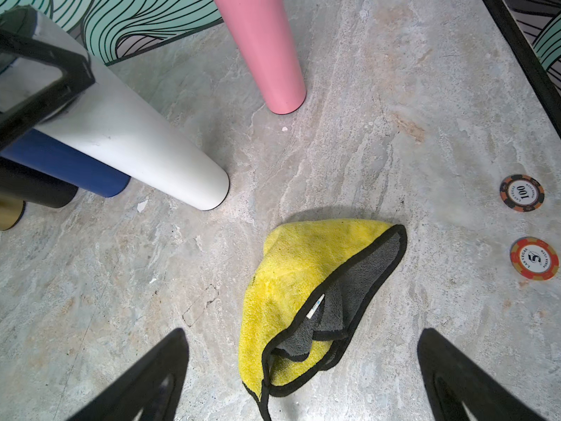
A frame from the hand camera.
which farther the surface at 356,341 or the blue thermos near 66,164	The blue thermos near 66,164
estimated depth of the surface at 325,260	24.1 centimeters
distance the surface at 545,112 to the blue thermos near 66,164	60.6 centimeters
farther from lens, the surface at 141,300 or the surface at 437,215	The surface at 141,300
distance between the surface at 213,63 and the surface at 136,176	28.1 centimeters
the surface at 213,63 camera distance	43.3 centimeters
